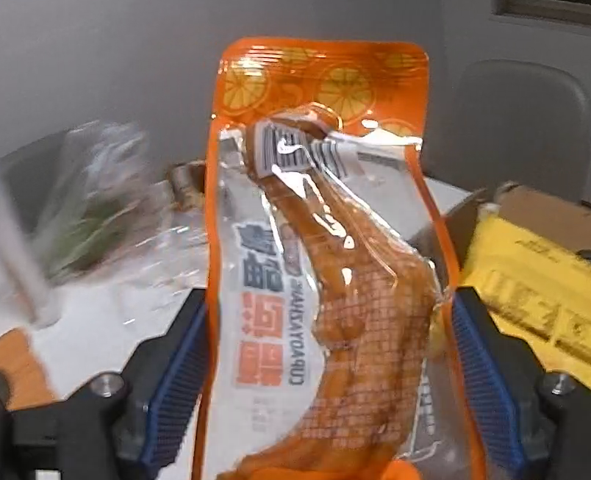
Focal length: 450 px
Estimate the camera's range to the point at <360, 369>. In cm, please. 11.3 centimeters.
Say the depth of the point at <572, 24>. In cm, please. 138.0 centimeters.
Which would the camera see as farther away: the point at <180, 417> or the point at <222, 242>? The point at <222, 242>.
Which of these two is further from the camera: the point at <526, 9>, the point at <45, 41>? The point at <526, 9>.
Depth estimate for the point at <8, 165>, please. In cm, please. 87.0 centimeters.
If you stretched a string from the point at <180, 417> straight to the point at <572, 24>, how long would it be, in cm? 191.6 centimeters.
